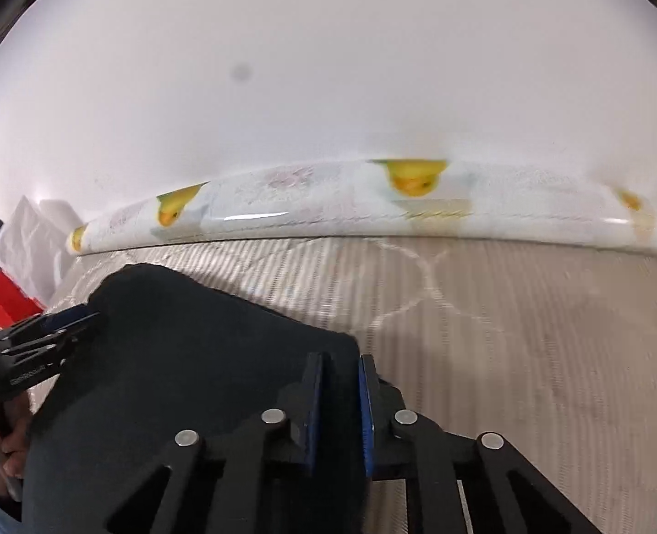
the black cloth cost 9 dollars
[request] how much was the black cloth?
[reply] 9 dollars
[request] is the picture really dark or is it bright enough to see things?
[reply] bright enough to see things
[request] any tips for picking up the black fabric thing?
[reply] pinch it gently by an edge and lift slowly so it doesn't snag or bunch up.
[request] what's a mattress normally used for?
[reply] sleeping or lying on
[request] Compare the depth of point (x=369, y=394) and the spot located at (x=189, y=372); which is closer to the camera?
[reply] point (x=369, y=394)
